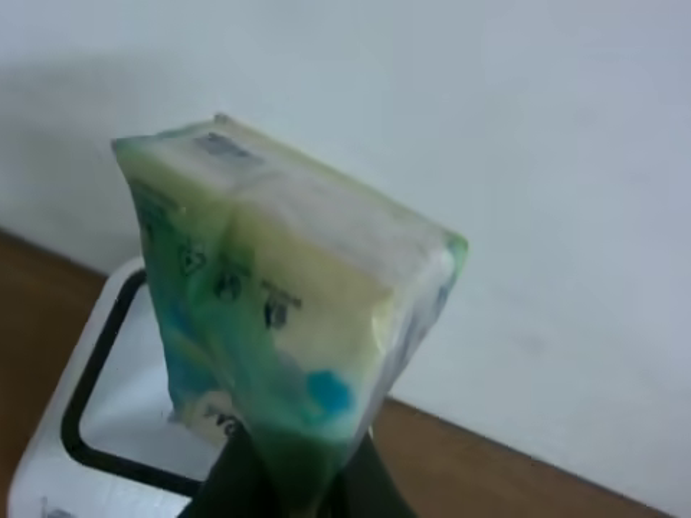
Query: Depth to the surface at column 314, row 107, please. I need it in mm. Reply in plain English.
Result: The camera sees the surface at column 314, row 107 at a depth of 191 millimeters.
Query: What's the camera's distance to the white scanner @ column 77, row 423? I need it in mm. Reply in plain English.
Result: The camera is separated from the white scanner @ column 77, row 423 by 174 millimeters.
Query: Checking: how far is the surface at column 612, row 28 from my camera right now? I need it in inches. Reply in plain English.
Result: The camera sees the surface at column 612, row 28 at a depth of 6.2 inches.
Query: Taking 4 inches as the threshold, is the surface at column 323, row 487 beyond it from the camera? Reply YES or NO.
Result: NO
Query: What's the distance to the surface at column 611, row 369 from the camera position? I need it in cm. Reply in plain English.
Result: The distance from the camera to the surface at column 611, row 369 is 26.8 centimeters.
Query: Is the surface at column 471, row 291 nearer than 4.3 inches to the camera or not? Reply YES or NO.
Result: NO
